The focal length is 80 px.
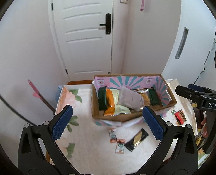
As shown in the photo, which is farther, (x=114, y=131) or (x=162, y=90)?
(x=162, y=90)

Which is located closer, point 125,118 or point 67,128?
point 125,118

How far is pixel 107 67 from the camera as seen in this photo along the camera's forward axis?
132.9 centimetres

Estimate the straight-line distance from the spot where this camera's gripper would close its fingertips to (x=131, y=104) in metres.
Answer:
0.184

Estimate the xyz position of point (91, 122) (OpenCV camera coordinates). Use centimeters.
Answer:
(-6.4, 15.7, 29.6)

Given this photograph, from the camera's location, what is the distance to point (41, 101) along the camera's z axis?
652 mm

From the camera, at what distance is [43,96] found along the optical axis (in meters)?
0.707

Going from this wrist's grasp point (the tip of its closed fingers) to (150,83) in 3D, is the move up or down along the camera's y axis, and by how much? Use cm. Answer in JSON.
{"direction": "up", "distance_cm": 2.6}

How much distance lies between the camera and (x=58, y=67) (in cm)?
107.8

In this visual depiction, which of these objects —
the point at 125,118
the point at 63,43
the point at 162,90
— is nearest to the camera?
the point at 125,118

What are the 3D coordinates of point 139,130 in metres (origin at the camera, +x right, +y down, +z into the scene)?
(0.124, 0.188, 0.268)

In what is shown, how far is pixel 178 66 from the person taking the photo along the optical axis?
387 mm

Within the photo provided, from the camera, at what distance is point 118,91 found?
33.8 centimetres

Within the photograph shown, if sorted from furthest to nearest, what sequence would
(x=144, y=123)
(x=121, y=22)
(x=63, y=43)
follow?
1. (x=63, y=43)
2. (x=121, y=22)
3. (x=144, y=123)

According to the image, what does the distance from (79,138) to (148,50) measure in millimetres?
667

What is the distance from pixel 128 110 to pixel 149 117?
0.783 feet

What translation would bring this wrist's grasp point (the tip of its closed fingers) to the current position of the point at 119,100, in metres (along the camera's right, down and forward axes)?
(0.040, 0.032, 0.159)

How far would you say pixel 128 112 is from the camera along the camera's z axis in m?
0.312

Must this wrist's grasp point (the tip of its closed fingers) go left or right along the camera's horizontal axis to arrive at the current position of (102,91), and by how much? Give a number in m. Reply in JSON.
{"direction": "left", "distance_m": 0.024}

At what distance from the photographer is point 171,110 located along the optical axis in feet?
1.025

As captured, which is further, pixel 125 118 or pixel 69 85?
pixel 69 85

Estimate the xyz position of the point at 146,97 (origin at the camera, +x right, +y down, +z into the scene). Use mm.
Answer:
(171, 69, 340)

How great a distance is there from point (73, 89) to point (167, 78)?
57.2 centimetres

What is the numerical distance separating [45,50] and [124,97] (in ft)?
3.295

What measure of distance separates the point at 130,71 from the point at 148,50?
0.474m

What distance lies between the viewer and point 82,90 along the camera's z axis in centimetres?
39.5

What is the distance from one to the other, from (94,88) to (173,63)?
0.461 m
